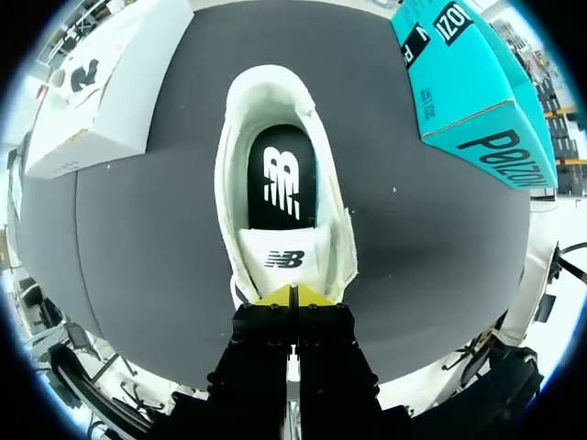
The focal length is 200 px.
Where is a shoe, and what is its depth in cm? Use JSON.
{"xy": [284, 219], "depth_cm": 16.1}
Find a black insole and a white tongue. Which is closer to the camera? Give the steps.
Black insole: at (282, 159), depth ≈ 15.3 cm
White tongue: at (280, 257), depth ≈ 11.5 cm
Depths: 11.5 < 15.3
Answer: white tongue
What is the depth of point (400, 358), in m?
0.23
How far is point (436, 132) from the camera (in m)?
0.17
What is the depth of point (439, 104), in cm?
15.4
